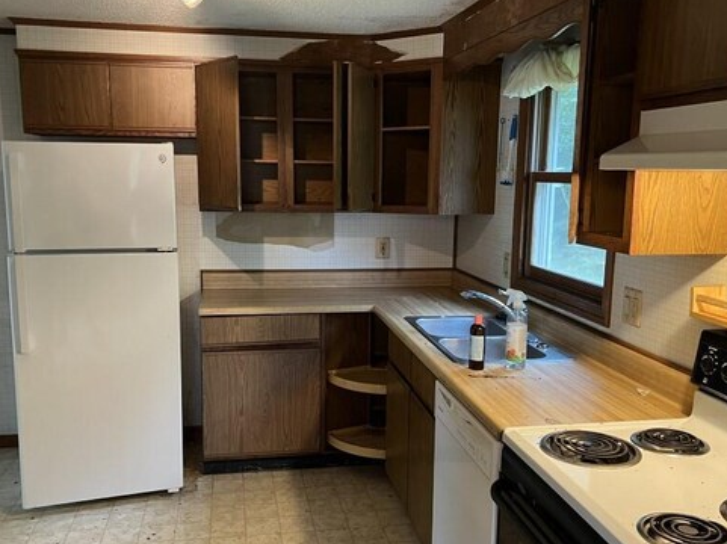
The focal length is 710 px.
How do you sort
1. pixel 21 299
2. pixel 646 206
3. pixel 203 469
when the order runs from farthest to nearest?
pixel 203 469 > pixel 21 299 > pixel 646 206

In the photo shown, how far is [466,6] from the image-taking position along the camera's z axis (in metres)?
3.21

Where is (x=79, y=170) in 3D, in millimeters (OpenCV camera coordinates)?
(-1204, -431, 3024)

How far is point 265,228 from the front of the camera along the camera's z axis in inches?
156

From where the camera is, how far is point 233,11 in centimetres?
333

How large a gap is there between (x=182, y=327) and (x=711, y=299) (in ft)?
9.29

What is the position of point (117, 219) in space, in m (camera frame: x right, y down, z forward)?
(-1.07, -0.23, 3.10)

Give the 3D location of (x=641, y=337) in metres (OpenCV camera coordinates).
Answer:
(0.88, 0.21, 2.26)

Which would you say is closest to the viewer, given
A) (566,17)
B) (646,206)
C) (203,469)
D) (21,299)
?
(646,206)

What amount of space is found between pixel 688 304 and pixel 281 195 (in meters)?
2.20

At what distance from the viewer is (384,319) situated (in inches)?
129

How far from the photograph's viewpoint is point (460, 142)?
3.50 m

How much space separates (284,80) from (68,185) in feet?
3.95

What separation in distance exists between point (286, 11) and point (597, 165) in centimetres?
190

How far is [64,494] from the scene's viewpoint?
10.4 ft

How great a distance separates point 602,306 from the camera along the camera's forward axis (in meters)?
2.48

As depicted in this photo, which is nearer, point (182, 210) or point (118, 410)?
point (118, 410)

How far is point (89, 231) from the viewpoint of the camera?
3072 millimetres

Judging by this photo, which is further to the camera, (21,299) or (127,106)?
(127,106)

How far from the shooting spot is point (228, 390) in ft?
11.4

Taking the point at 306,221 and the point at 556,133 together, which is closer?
the point at 556,133

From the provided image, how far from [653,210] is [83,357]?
243 centimetres

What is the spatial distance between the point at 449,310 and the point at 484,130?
0.89 metres
